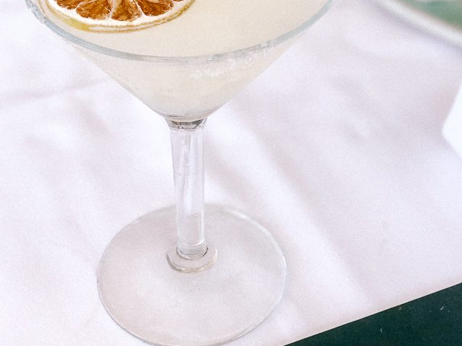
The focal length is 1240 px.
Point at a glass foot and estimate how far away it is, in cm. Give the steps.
Pixel: (196, 291)
Edges: (97, 288), (285, 274)
Size in pixels = sqrt((285 - 97)**2 + (288 - 274)**2) = 189 px
True size ~ 7.4 cm
Distance = focal length * true size / size in pixels = 1240 * 7.4 / 189 = 48.6 cm
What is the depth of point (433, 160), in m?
0.519
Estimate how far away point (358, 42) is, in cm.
57.1
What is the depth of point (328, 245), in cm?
49.0
